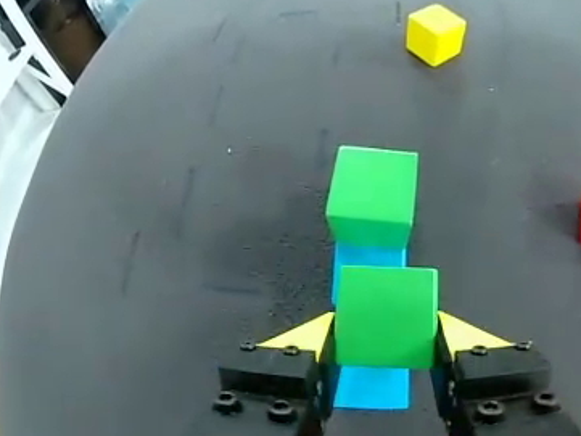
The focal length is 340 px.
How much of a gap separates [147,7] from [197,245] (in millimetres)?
345

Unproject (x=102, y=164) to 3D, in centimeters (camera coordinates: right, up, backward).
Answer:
(-15.7, 3.8, -24.4)

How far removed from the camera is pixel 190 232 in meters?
0.199

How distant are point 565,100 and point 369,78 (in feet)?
0.484

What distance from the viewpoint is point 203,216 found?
0.659ft

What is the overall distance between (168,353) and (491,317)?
174 mm

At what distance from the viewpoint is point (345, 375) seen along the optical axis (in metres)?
0.122

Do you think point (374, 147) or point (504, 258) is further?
point (374, 147)

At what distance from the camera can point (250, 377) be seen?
0.075 meters

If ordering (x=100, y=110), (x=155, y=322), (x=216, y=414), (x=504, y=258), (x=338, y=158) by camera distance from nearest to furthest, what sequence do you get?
(x=216, y=414)
(x=338, y=158)
(x=504, y=258)
(x=155, y=322)
(x=100, y=110)

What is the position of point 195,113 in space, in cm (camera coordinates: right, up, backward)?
(-7.4, 7.4, -23.8)

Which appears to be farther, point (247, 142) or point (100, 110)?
point (100, 110)

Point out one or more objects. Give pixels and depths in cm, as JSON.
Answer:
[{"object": "smooth green cube", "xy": [387, 312], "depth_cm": 9.0}]

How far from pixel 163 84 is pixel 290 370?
26.4cm

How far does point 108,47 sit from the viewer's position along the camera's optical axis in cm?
32.8

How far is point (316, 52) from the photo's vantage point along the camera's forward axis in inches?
9.29

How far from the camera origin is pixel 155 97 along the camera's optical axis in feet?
0.849

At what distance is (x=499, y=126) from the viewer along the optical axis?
0.177 m
